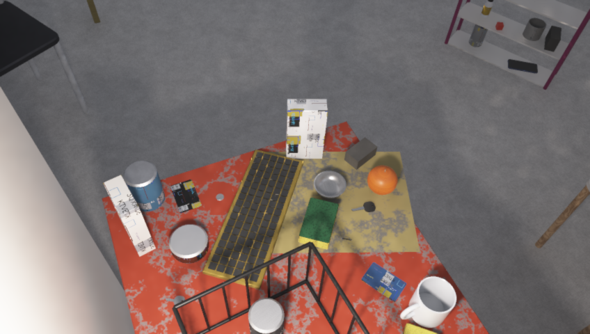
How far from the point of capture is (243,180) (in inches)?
47.58

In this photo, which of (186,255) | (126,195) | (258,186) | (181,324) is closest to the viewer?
(181,324)

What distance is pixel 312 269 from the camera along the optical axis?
3.562 ft

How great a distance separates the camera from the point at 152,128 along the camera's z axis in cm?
238.8

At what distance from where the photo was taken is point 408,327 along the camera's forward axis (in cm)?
98.7

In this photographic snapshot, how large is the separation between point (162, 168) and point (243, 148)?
0.385 meters

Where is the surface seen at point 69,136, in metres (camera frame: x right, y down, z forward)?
(-1.078, -0.148, 2.343)

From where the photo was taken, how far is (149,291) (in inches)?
41.06

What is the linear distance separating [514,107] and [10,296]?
2506mm

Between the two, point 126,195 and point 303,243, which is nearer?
point 126,195

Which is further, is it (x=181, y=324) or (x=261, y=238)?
(x=261, y=238)

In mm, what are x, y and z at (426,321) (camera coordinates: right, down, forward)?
(267, 312, 992)

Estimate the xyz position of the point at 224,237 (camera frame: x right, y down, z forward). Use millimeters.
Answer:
(-159, 159, 1108)

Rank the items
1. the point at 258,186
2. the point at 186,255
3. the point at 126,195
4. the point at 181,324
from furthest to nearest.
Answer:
the point at 258,186
the point at 186,255
the point at 126,195
the point at 181,324

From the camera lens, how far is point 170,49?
2748 mm

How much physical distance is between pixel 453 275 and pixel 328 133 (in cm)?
98.8

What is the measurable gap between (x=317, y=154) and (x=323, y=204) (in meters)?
0.166

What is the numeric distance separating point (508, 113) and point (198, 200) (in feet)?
6.309

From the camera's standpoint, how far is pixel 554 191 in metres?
2.233

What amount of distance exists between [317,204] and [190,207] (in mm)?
304

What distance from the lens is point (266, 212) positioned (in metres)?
1.152

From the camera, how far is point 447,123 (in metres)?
2.469

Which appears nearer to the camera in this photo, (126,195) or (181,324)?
(181,324)
